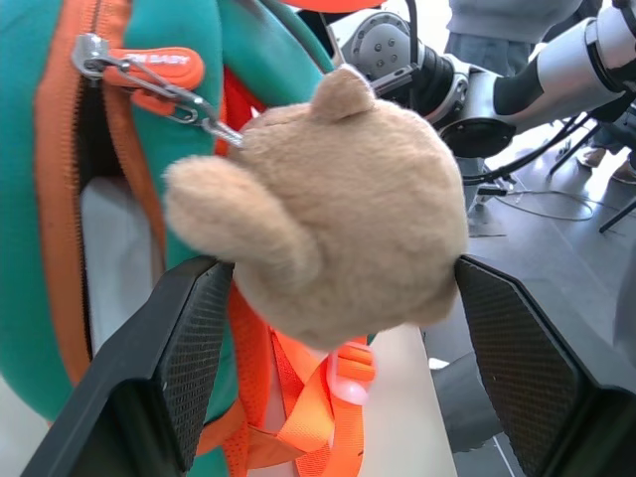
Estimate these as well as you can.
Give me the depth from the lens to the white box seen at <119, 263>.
11.1 cm.
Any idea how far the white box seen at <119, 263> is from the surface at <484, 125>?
33.1 cm.
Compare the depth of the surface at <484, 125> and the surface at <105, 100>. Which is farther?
The surface at <484, 125>.
